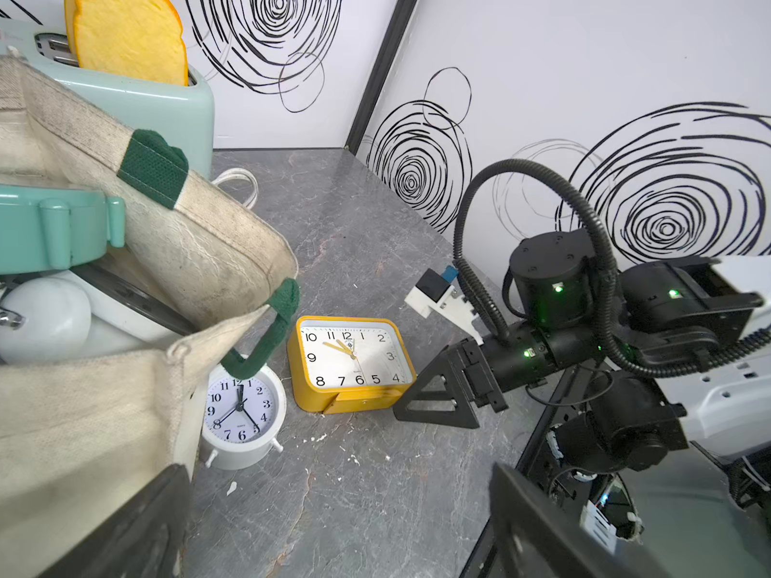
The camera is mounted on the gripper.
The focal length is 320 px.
(1) gap between jaw tips and the white alarm clock at column 245, row 404? Give it in centimetres.
Solution: Distance is 23.9 centimetres.
(2) Distance from the end of the fingers to the yellow alarm clock at column 348, row 354, please. Give it in centimetres.
Solution: Estimated at 30.5 centimetres.
(3) The canvas bag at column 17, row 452, left or right of the fingertips, and how much? Give it in centimetres.
Solution: It's 10.3 centimetres to the left.
(4) how far forward must the claw go to be level with the canvas bag
Give it in centimetres.
Solution: Roughly 0.8 centimetres ahead of the tips.
